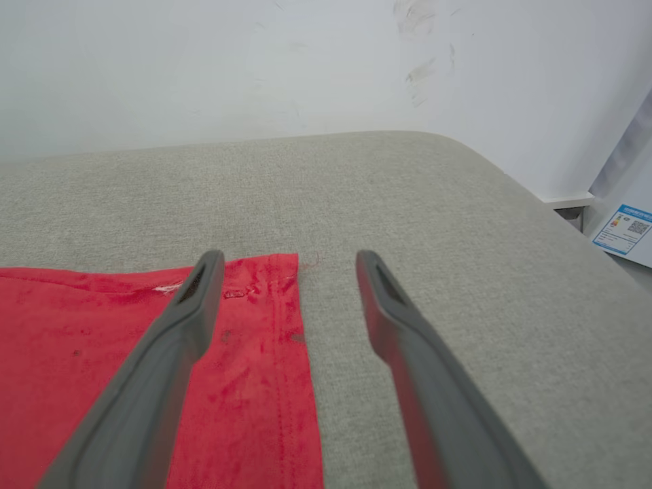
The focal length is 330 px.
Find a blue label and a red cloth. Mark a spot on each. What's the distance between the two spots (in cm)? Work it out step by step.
Blue label: at (626, 229), depth ≈ 67.8 cm
Red cloth: at (22, 354), depth ≈ 17.1 cm
Gap across the image ≈ 86.6 cm
Depth gap = 67.8 − 17.1 = 50.7 cm
Straight-line distance = √(gap across the image² + depth gap²) = √(86.6² + 50.7²) = 100.3 cm
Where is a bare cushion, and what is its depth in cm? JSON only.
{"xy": [464, 203], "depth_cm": 28.5}
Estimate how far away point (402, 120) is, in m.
0.600
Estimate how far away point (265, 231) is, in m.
0.248
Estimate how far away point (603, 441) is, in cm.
14.8
